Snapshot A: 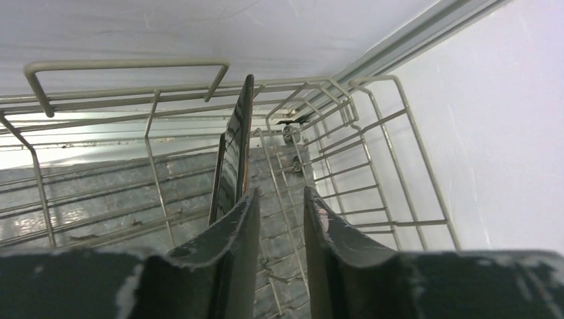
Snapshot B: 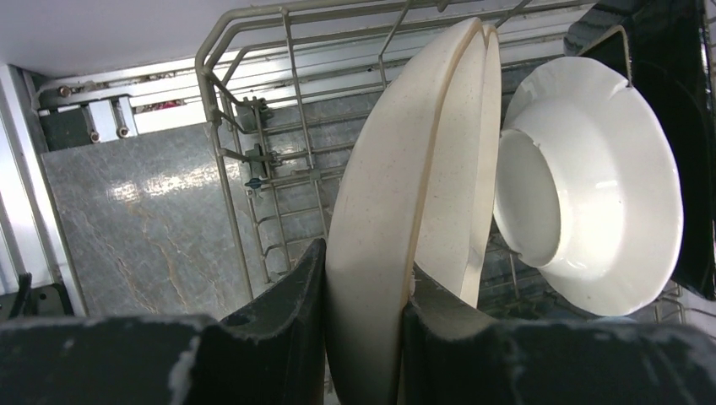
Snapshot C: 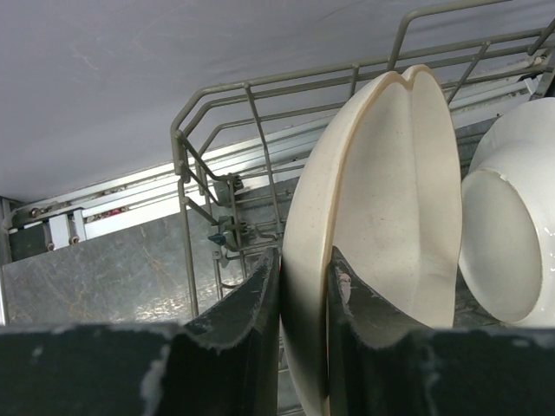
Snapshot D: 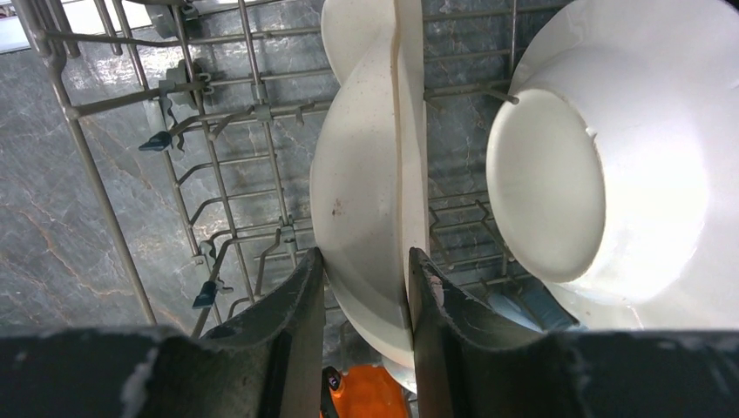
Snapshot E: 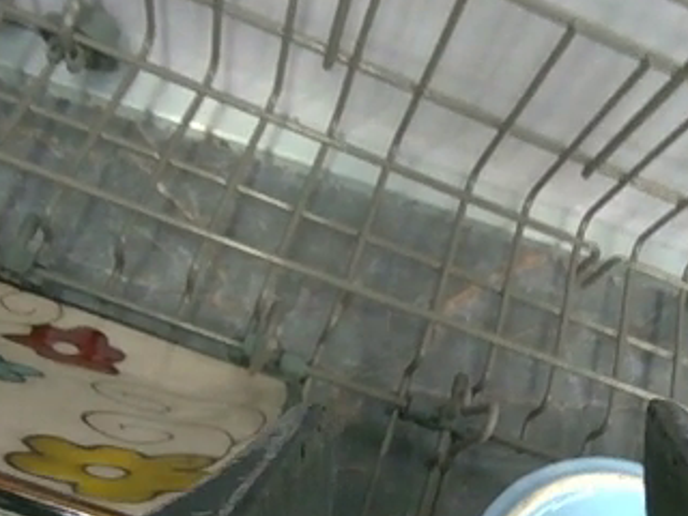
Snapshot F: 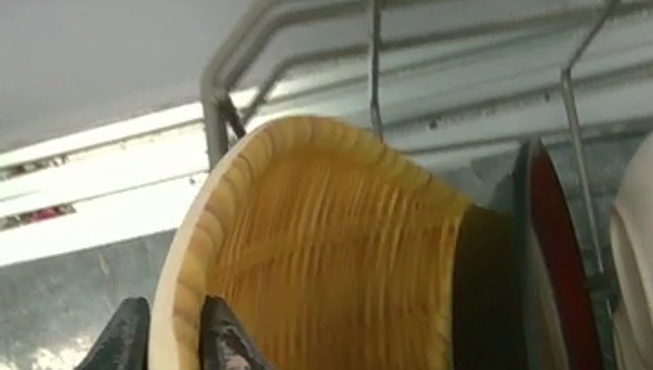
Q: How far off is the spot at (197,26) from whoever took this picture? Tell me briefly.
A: Roughly 37.9cm from the viewpoint.
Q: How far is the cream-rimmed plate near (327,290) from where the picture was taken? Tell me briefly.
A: Around 21.9cm.
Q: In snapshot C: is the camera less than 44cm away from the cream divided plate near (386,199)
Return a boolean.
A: true
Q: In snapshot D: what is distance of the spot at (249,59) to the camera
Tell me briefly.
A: Approximately 27.9cm.
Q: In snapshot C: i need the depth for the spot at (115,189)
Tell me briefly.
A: Looks like 48.6cm.
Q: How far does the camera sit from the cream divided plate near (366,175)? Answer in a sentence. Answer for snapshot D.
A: The cream divided plate near (366,175) sits about 11.9cm away.
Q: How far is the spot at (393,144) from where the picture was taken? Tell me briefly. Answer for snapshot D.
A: Around 11.6cm.
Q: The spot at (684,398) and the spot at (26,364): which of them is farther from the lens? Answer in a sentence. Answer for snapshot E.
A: It would be the spot at (684,398).
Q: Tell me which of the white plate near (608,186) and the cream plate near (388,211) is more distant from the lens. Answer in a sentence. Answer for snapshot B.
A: It would be the white plate.
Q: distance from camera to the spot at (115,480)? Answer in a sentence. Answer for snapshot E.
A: The camera is 20.0cm from the spot at (115,480).
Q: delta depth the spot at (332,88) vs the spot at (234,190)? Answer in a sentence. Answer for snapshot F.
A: The spot at (332,88) sits 25.0cm further back.
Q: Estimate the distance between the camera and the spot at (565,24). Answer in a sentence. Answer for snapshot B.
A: It's about 44.0cm away.
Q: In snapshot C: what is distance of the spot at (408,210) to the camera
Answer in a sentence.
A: I'd say 22.8cm.
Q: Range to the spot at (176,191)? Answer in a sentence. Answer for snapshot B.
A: It's roughly 38.3cm from the lens.
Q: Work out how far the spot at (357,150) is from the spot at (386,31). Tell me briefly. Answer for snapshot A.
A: Roughly 14.9cm in a straight line.
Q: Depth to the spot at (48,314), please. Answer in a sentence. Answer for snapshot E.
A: The camera is 37.0cm from the spot at (48,314).
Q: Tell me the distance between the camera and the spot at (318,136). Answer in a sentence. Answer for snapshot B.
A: The spot at (318,136) sits about 40.1cm away.
